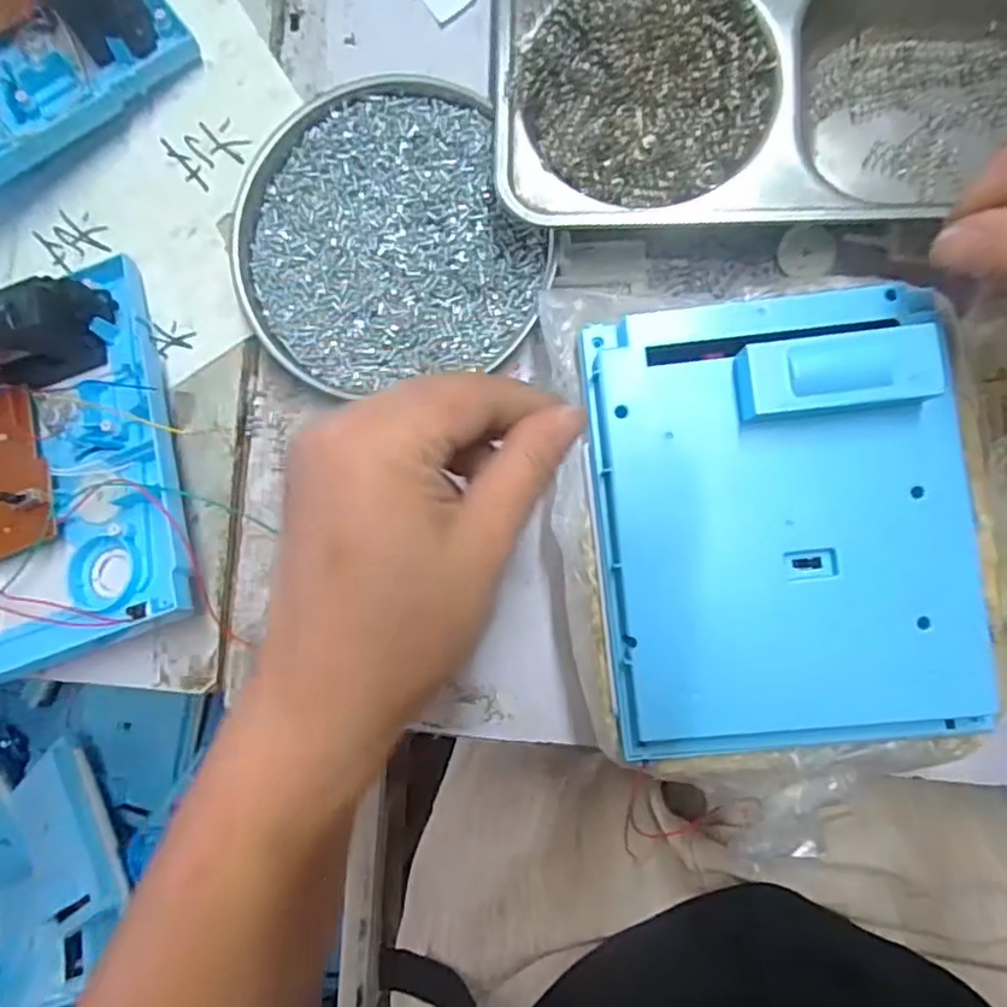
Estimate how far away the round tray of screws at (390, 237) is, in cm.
30.3
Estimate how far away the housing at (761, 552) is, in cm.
24.1
